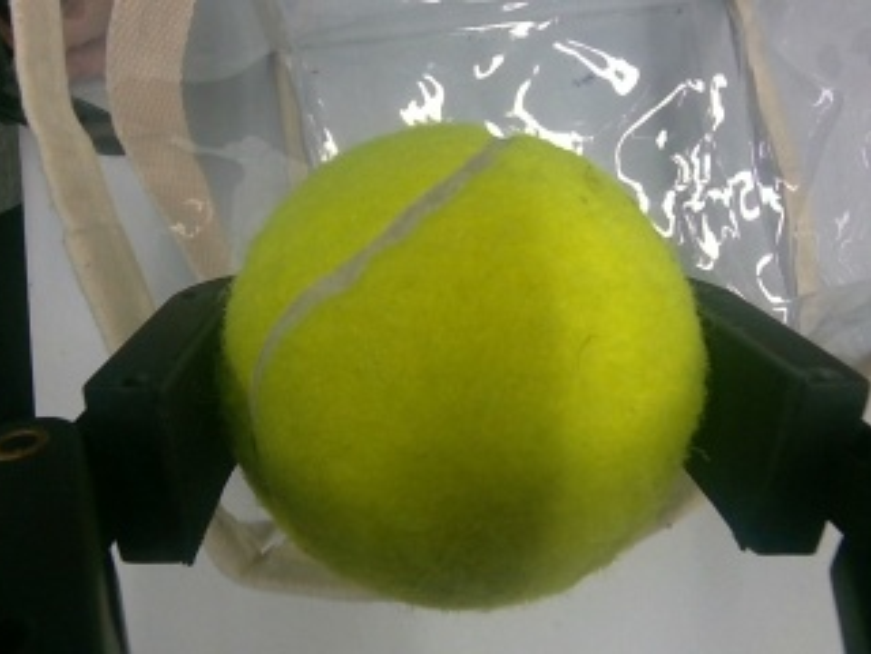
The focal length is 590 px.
[request] Planning a pinch grasp: is the yellow-green tennis ball narrower than the 4 cm finger gap?
[reply] No
[request] Along the viewing direction, how far away is the yellow-green tennis ball? Answer in cm.
[reply] 6.9 cm
